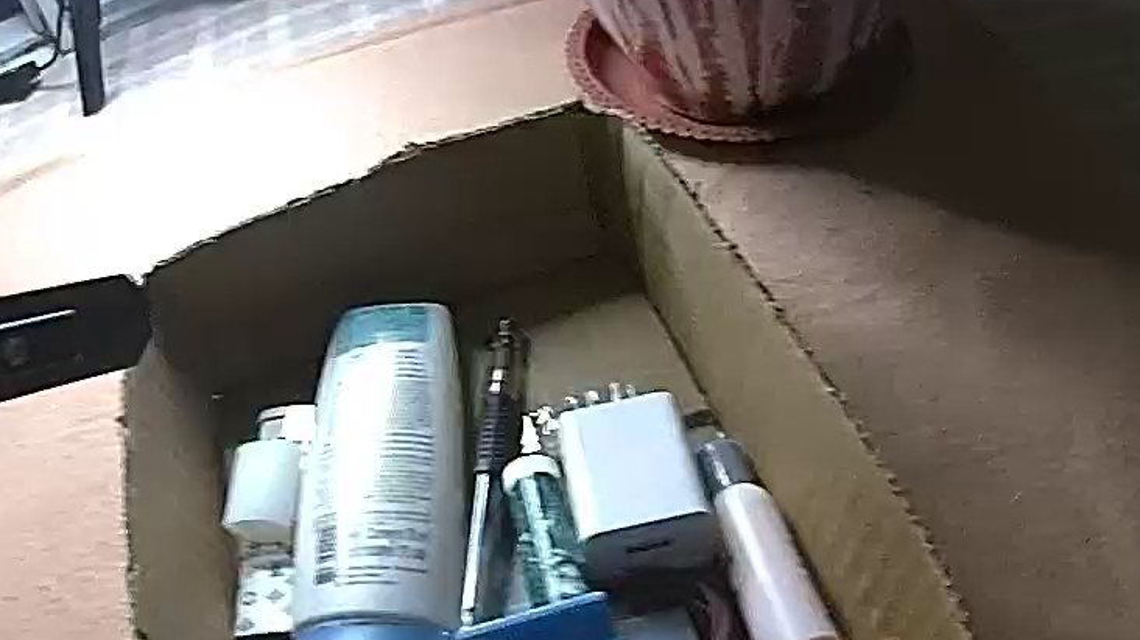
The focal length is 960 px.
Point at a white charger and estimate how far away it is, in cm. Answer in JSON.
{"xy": [634, 488], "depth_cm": 24.6}
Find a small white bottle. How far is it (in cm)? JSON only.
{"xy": [263, 483], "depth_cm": 27.9}
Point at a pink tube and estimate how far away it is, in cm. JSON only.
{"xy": [767, 550], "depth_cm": 23.6}
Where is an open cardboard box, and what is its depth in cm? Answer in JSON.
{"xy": [837, 433], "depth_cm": 21.6}
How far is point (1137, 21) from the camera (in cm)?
38.6
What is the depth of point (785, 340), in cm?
22.8
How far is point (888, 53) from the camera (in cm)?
37.2
